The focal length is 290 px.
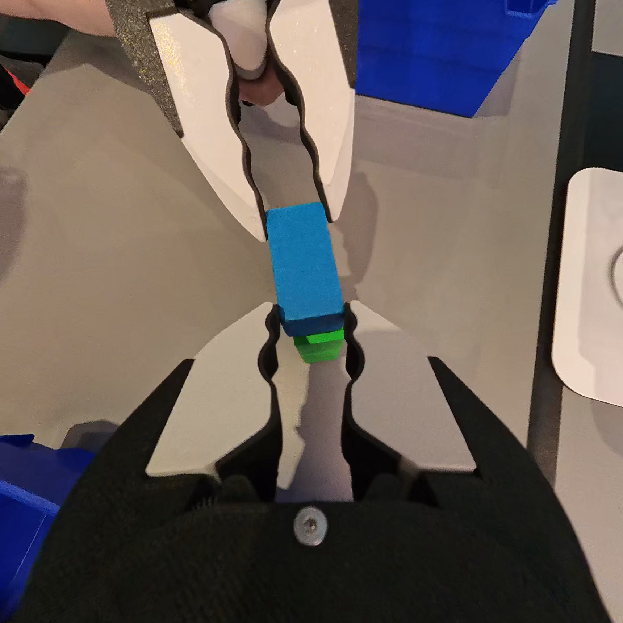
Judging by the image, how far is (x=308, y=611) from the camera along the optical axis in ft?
0.13

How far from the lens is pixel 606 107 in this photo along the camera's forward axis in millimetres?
316

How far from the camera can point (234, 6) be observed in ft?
0.45

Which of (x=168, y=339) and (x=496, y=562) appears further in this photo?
(x=168, y=339)

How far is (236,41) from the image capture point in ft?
0.47

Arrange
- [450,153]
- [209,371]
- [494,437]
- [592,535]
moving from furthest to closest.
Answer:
[450,153], [592,535], [209,371], [494,437]

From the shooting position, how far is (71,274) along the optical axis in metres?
0.28

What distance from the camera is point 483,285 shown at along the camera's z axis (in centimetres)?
26.4

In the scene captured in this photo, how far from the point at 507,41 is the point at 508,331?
0.776 ft

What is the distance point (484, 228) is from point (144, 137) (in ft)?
1.19

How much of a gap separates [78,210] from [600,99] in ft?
1.83

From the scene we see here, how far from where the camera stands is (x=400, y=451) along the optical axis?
6.5cm

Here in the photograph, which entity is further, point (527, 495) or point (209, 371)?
point (209, 371)

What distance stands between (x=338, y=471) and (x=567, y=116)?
42.4cm

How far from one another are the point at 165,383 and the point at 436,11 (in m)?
0.33

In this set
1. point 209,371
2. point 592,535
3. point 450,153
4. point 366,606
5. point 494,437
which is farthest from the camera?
point 450,153

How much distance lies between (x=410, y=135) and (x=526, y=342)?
9.29 inches

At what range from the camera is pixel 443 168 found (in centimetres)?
30.1

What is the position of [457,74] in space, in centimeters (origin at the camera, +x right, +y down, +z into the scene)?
(13.6, -21.9, 28.0)

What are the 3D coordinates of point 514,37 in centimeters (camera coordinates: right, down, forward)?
(16.2, -21.7, 24.0)

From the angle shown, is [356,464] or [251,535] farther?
[356,464]

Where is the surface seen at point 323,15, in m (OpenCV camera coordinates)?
(0.005, -0.120, 0.124)

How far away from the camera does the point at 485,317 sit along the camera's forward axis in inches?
10.04
